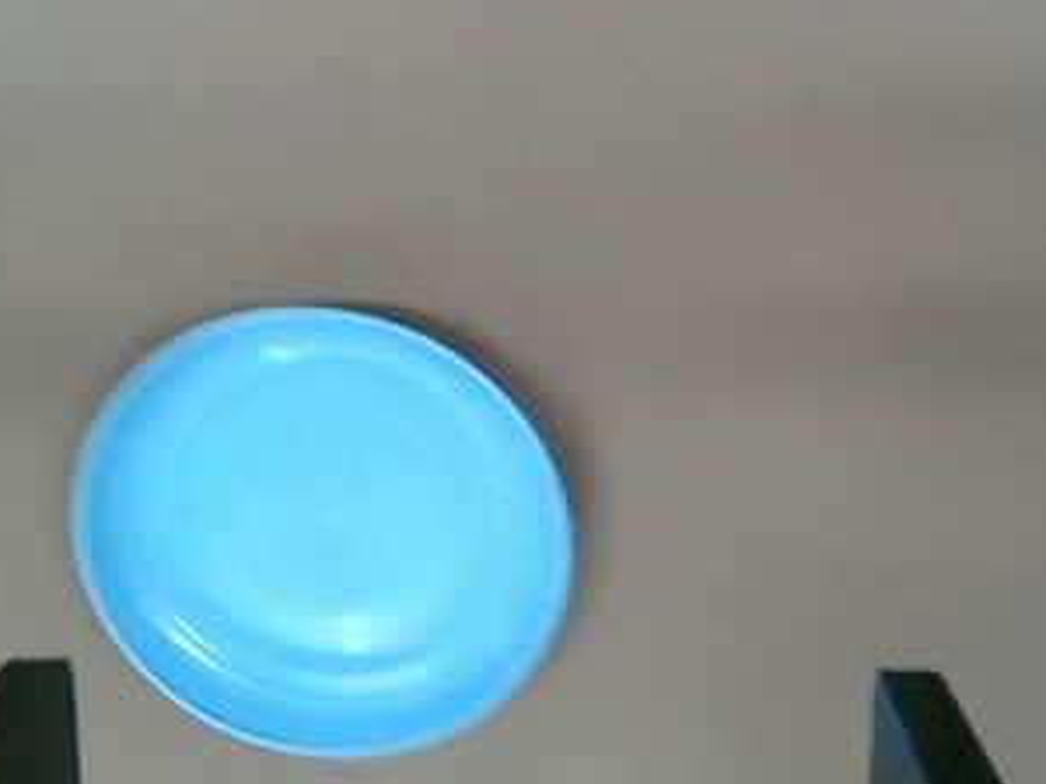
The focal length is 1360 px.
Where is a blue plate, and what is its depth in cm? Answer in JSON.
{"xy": [323, 512], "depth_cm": 55.3}
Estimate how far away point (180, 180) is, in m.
0.528
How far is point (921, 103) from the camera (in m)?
0.511
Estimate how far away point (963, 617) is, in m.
0.560
